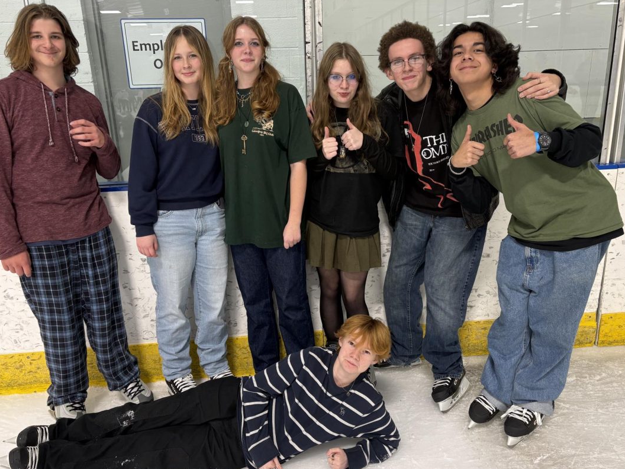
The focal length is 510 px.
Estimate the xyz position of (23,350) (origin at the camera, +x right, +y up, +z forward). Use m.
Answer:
(-1.26, -0.50, 2.21)

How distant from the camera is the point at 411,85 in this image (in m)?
1.77

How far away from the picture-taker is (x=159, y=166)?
1863 mm

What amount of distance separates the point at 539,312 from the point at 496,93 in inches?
30.2

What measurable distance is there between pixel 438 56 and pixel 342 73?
0.34m

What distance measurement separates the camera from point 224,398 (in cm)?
176

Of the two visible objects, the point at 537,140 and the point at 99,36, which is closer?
the point at 537,140

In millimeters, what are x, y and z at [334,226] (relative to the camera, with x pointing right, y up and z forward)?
(85, 30, 1952)

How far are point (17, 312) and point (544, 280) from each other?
2.11 meters

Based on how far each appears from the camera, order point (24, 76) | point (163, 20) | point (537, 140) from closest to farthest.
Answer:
point (537, 140), point (24, 76), point (163, 20)

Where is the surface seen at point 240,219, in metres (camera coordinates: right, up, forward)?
(-0.27, 0.06, 1.94)

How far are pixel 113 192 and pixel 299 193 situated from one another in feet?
2.63

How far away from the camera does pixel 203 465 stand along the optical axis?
1650 mm

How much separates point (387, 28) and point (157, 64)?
38.3 inches

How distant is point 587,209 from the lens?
1.63 metres

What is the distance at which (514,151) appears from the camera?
1.46 m

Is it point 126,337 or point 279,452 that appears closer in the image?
point 279,452

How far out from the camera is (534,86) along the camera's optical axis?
1.61 metres

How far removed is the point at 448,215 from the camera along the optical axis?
6.26 ft

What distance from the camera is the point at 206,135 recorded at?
184cm

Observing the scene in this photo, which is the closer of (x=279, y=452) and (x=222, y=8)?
(x=279, y=452)

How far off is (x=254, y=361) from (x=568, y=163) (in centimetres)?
142

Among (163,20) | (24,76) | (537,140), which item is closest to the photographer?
(537,140)
